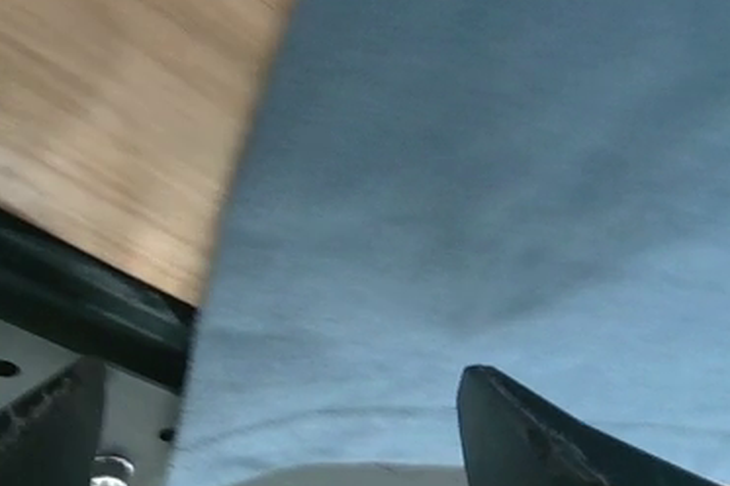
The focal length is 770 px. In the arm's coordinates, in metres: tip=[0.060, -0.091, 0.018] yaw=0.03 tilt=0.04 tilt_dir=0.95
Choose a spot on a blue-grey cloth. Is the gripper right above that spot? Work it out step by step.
Blue-grey cloth: at (588, 138)
Going straight down, the gripper lands at: (282, 330)
Gap right in the picture ≈ 0.049 m
Gap up in the picture ≈ 0.050 m
Picture right, in the arm's axes = (cos(yaw), sin(yaw)) = (cos(0.03), sin(0.03)) = (1.000, 0.030)
Picture up, in the arm's axes = (-sin(yaw), cos(yaw)) = (-0.030, 1.000)
Move = gap right × picture right + gap up × picture up = 0.049 × (1.000, 0.030) + 0.050 × (-0.030, 1.000) = (0.048, 0.051) m
Goal = tip + move = (0.060, -0.091) + (0.048, 0.051) = (0.108, -0.040) m
Distance to move = √(0.048² + 0.051²) = 0.070 m
Lined up (within 0.02 m)? 0.070 ≥ 0.02, so no
